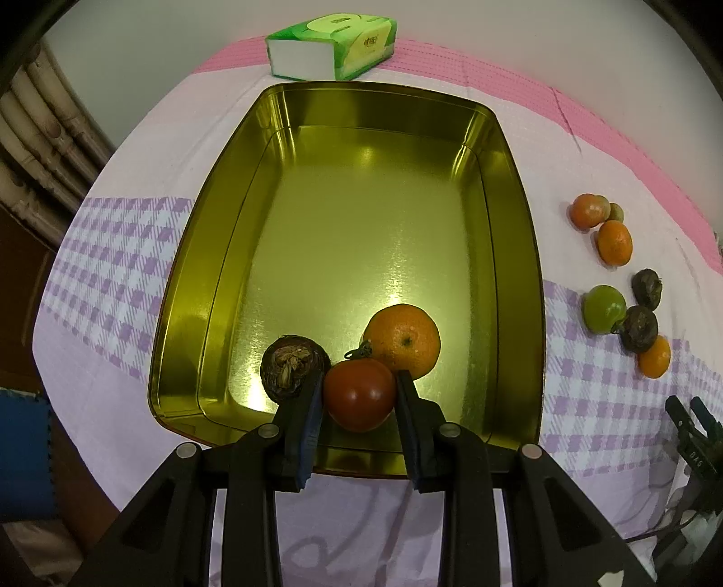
distance camera to point (387,506): 12.6 centimetres
closest between point (464,514) and point (221,219): point (464,514)
point (473,87) depth from viewpoint: 24.3 centimetres
camera depth of point (226,392): 14.2 centimetres
